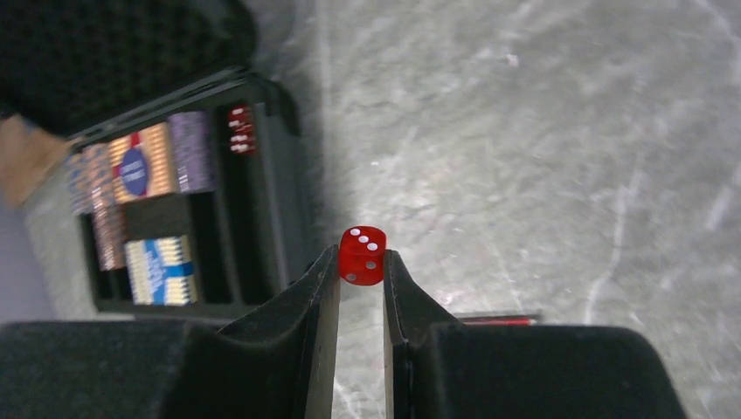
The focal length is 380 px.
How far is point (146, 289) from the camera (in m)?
0.386
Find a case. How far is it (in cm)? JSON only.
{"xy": [114, 65], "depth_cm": 35.3}
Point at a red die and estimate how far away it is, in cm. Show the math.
Pixel: (363, 239)
Endpoints: (359, 285), (364, 226)
Span in pixels = √((364 - 359)² + (285 - 226)²) = 59 px
Physical span ≈ 2.2 cm
Depth = focal length × physical span / span in pixels = 380 × 2.2 / 59 = 14.2 cm
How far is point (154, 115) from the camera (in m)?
0.366
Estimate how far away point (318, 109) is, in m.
0.337
